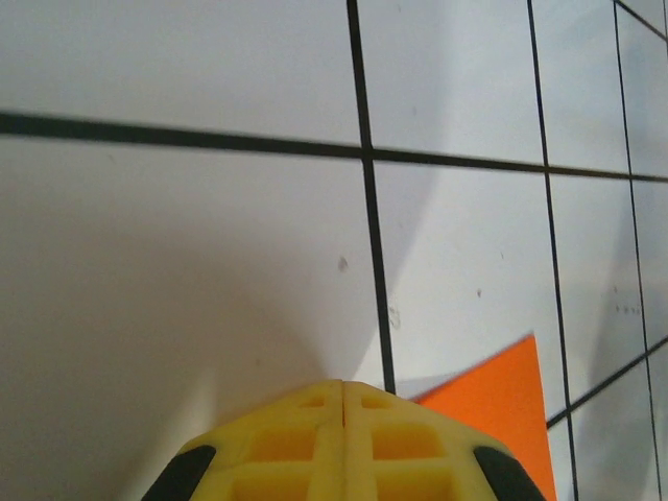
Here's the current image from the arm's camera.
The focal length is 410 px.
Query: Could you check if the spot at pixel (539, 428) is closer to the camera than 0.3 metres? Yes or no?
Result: yes
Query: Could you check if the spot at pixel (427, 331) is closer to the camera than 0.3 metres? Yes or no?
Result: yes
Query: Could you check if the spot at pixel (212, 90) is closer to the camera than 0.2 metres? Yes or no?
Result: yes
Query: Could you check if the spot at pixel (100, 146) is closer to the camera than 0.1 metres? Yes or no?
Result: yes
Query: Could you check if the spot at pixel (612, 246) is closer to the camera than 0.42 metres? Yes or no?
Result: yes
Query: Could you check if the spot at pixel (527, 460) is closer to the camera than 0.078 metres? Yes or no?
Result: no
